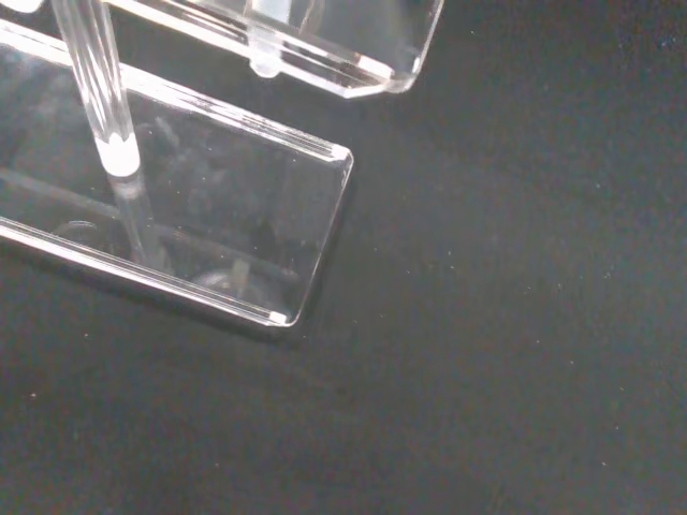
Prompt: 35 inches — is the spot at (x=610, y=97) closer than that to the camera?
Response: yes

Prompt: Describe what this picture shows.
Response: Clear plastic pieces, including a flat panel and a see-through rod with a white tip, are seen at the upper left over a dark, speckled surface.

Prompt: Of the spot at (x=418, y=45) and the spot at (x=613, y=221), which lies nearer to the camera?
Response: the spot at (x=418, y=45)

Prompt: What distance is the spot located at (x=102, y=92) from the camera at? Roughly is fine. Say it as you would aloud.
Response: nine inches

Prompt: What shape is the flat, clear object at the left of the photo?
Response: It looks rectangular, with slightly rounded corners.

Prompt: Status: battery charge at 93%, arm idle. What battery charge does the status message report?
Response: The battery charge is 93%.

